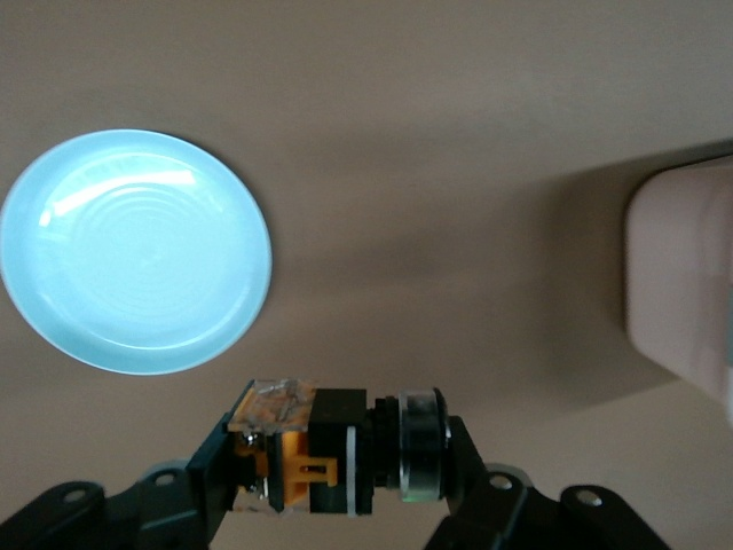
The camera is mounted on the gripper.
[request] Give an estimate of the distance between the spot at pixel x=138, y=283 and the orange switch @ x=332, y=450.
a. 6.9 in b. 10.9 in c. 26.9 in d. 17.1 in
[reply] b
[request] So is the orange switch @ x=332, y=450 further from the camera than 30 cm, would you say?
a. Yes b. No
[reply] b
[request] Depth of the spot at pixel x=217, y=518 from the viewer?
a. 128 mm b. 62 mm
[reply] a
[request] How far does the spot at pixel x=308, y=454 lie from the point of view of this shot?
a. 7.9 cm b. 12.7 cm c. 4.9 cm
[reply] b
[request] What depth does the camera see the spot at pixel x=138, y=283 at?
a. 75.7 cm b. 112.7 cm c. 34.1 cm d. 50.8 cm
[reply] c
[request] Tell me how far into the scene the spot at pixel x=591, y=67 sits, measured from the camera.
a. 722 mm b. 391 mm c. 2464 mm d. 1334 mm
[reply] b
